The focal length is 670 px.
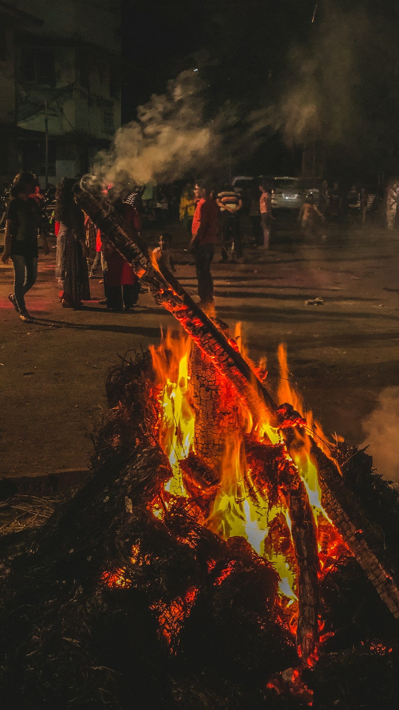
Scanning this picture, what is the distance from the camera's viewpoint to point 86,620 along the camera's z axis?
2.65 metres

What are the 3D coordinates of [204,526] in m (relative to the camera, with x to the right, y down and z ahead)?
(0.02, 0.83, 3.24)

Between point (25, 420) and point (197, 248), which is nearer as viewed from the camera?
point (25, 420)

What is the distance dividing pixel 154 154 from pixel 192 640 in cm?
570

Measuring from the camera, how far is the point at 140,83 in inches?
793

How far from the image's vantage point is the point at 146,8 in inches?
809

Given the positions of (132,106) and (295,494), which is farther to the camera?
(132,106)

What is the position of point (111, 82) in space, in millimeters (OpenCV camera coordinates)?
(-5529, -17062, 41656)

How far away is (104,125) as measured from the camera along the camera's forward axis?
44.2m

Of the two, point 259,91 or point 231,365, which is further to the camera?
point 259,91

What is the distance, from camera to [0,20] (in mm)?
32188

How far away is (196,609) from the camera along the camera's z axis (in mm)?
2717

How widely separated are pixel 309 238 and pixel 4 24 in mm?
19166

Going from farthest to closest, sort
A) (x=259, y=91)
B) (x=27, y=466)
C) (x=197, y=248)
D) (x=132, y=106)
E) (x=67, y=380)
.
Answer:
1. (x=132, y=106)
2. (x=259, y=91)
3. (x=197, y=248)
4. (x=67, y=380)
5. (x=27, y=466)

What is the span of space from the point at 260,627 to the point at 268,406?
1.03 metres

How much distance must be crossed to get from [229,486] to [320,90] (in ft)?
26.5

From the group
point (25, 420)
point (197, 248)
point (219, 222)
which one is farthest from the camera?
point (219, 222)

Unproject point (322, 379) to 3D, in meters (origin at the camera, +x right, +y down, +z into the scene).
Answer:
(1.37, 0.27, 7.39)

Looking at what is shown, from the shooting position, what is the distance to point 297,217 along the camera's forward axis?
3334 cm

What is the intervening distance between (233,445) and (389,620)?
1086 millimetres

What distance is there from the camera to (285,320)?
420 inches

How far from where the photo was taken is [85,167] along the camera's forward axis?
41969mm

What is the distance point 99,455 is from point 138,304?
822 centimetres
